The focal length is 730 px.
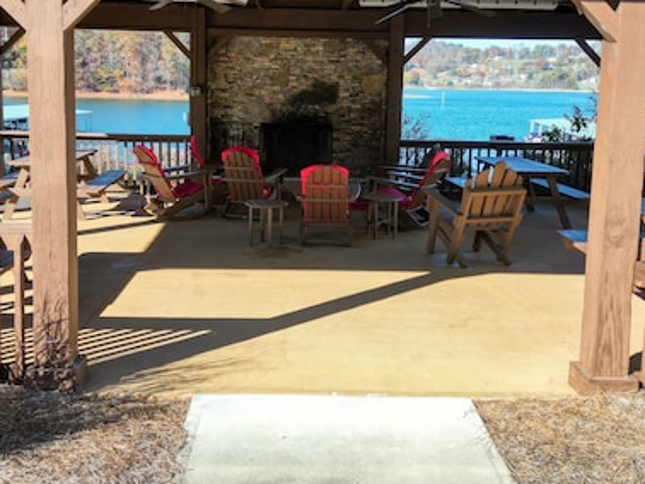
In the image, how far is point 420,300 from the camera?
5.73 m

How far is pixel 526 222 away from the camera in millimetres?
9086

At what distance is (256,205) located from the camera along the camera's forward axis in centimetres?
747

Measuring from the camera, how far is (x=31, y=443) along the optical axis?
3.32 metres

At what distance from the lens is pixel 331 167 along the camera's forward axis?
7.19 metres

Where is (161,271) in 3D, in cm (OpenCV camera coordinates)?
(-140, 26, 636)

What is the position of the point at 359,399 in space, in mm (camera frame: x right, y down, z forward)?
(192, 830, 3962)

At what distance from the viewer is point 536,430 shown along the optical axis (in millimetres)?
3647

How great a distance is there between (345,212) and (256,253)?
101 centimetres

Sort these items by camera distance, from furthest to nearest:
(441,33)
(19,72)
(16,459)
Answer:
(19,72) > (441,33) > (16,459)

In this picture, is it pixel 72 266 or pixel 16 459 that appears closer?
pixel 16 459

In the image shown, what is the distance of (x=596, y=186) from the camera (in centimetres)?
408

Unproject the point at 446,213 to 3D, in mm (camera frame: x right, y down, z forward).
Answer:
(1196, -280, 7144)

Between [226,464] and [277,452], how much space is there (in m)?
0.25

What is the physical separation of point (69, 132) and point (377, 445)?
88.4 inches

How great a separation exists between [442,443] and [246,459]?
91 centimetres

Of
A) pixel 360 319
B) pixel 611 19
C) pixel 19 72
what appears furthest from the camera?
pixel 19 72

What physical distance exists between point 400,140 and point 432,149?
0.53 m

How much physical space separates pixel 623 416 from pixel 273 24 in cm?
807

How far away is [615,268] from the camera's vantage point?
13.2 feet

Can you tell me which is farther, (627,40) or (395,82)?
(395,82)

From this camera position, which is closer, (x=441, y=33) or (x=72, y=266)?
(x=72, y=266)

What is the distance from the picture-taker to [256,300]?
18.4 ft
